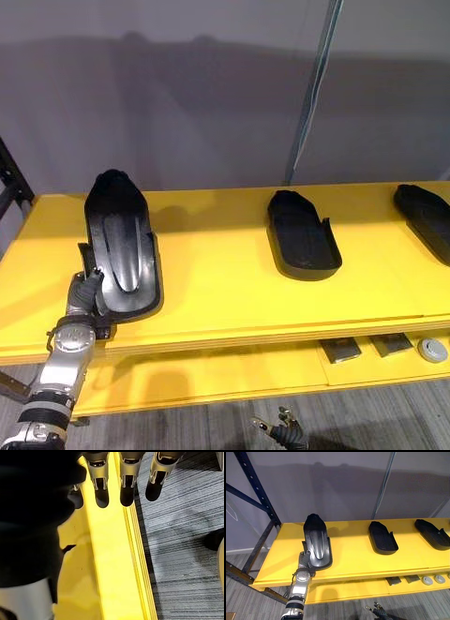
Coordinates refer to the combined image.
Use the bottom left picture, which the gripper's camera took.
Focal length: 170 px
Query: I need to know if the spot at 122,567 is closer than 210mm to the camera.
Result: No.
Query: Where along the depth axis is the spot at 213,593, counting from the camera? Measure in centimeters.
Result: Approximately 52.5cm.
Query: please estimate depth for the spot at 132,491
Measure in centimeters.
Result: Approximately 15.3cm.
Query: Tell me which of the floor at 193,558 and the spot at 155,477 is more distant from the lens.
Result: The floor at 193,558.
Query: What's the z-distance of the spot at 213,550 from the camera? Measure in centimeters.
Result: Approximately 52.3cm.
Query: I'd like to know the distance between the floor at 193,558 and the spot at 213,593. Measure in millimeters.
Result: Approximately 121mm.
